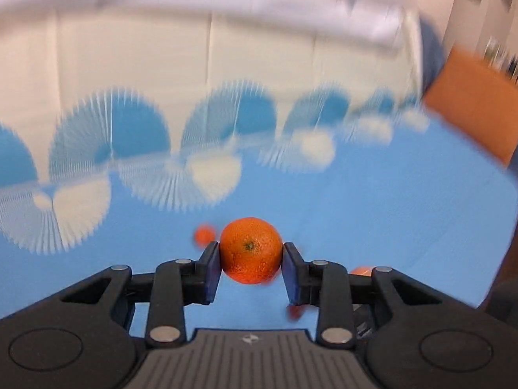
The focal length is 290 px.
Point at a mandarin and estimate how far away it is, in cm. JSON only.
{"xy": [251, 245], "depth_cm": 13.8}
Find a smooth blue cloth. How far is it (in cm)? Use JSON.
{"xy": [417, 202], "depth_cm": 64.4}
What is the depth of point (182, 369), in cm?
4.9
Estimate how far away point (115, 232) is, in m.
0.466
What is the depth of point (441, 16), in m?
1.237
